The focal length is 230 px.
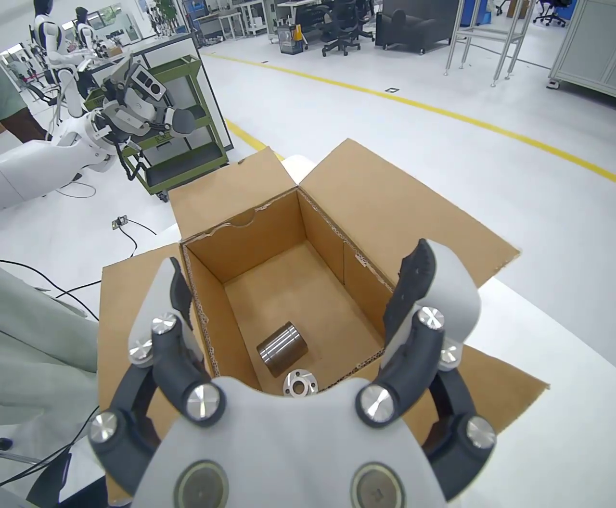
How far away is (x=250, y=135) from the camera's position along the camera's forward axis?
2167mm

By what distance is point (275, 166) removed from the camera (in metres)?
0.442

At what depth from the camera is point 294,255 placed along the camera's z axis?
51.3 centimetres

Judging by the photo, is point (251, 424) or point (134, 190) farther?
point (134, 190)

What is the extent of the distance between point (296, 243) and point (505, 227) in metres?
1.289

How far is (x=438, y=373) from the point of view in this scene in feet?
0.238

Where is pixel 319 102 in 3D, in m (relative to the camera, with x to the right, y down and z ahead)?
(0.206, -1.464, 2.346)

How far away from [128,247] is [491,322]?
6.276 feet

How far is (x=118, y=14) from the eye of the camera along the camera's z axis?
367.2 cm

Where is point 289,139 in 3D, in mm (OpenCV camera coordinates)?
(-91, -923, 2020)

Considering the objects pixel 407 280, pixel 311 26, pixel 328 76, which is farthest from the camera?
pixel 311 26

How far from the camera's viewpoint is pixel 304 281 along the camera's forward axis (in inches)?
18.63

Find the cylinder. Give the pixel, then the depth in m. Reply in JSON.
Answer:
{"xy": [282, 348], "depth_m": 0.360}

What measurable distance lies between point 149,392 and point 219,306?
343 mm

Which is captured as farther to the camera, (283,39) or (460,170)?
(283,39)

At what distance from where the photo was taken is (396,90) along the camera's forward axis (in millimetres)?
2253

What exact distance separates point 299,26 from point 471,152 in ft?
10.994

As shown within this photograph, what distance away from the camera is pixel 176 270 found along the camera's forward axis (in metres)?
0.104
